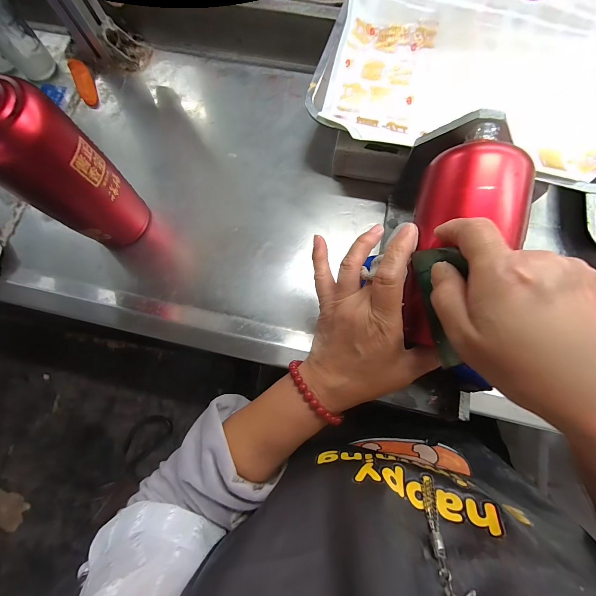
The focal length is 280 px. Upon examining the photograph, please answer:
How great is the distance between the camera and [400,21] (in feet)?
1.191

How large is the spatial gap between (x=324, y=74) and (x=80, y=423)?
64.0 cm

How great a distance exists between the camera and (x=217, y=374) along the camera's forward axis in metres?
0.491

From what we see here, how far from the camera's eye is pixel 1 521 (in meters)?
0.450

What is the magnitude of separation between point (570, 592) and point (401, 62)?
48.7cm

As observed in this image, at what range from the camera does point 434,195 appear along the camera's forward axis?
0.778 feet

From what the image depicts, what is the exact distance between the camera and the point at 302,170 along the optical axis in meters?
0.376

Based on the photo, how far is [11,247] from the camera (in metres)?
0.363

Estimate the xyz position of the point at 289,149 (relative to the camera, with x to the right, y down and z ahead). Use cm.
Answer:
(-1.2, -20.4, 38.4)

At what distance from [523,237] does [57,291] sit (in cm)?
48.5

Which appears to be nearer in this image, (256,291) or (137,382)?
(256,291)

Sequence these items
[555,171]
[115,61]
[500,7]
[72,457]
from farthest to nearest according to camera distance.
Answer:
[72,457] > [115,61] > [500,7] > [555,171]

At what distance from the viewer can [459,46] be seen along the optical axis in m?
0.356

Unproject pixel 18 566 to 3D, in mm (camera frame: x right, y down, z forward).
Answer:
(-439, 423, 441)

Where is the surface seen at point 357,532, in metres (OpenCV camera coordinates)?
(0.033, 0.131, 0.157)

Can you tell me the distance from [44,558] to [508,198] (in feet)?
2.571

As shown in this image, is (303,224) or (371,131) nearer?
(371,131)

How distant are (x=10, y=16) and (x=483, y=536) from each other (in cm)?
74.9

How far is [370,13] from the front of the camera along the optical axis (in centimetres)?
36.5

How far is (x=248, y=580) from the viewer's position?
0.152 meters

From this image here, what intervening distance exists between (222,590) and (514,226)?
1.000ft

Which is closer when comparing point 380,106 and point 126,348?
point 380,106

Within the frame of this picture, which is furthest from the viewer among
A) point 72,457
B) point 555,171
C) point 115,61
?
point 72,457
